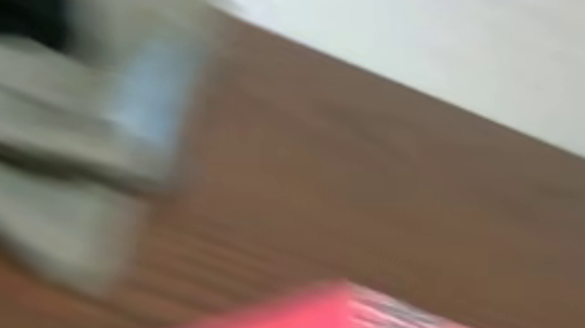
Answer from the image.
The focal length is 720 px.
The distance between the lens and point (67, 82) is 340 mm.
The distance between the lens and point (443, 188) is 529 mm.
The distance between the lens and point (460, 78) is 649 mm.
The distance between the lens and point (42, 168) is 326 mm.
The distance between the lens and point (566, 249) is 536 mm.
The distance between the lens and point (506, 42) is 628 mm.
